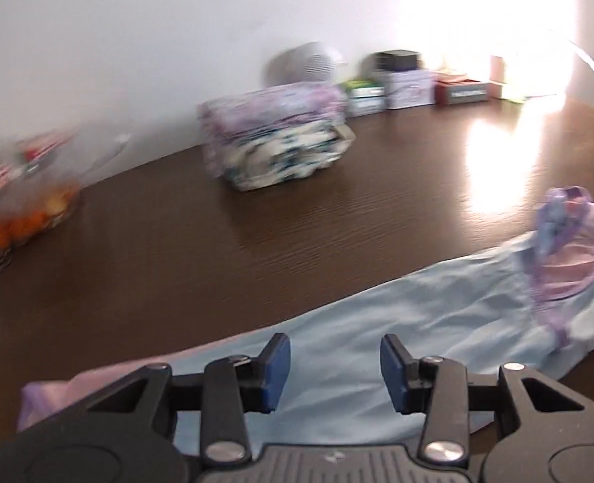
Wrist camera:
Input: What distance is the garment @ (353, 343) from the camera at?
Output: I'd estimate 22.0 cm.
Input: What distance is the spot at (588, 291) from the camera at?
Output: I'd estimate 21.2 cm.
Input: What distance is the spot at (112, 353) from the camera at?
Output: I'd estimate 25.9 cm.
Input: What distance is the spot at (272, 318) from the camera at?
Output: I'd estimate 26.5 cm.
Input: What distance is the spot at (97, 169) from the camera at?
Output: I'd estimate 56.5 cm.
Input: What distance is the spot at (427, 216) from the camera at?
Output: I'd estimate 33.2 cm.
